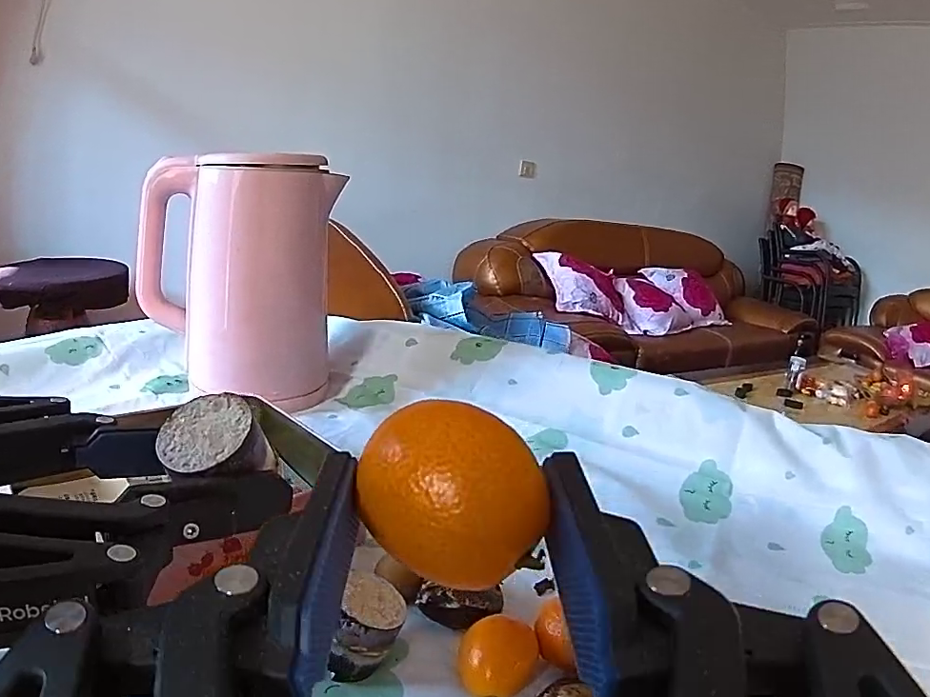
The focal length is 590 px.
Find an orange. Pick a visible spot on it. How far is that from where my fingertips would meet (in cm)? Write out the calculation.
Where the fingertips would meet: pixel (451, 478), depth: about 12.9 cm
Orange: pixel (452, 492), depth: about 10.1 cm
Ahead = object depth - fingertip depth = 10.1 - 12.9 = -2.8 cm
Right of the fingertips: about 0.0 cm
Down from the fingertips: about -0.5 cm
Distance = sqrt(ahead^2 + right^2 + down^2) = sqrt((-2.8)^2 + 0.0^2 + (-0.5)^2) = 2.8 cm
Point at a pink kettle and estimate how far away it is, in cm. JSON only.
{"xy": [251, 316], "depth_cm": 48.9}
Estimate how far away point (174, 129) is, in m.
2.273
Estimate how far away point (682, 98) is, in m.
3.534
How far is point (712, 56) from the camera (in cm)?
359.0
